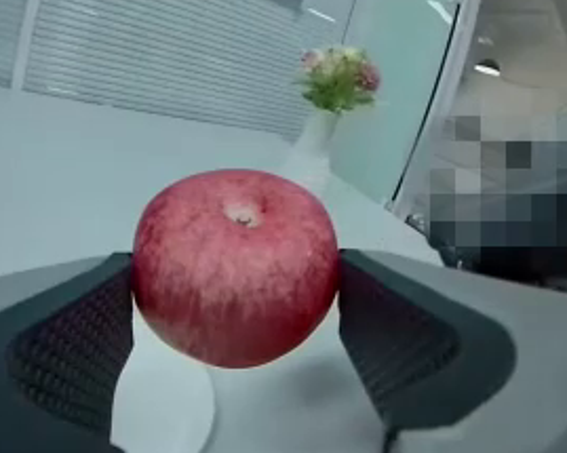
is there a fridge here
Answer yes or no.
No.
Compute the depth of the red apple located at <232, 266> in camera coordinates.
9.1 centimeters.
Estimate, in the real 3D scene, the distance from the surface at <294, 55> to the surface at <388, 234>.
75.9 centimeters.
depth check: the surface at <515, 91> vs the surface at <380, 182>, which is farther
The surface at <515, 91>.
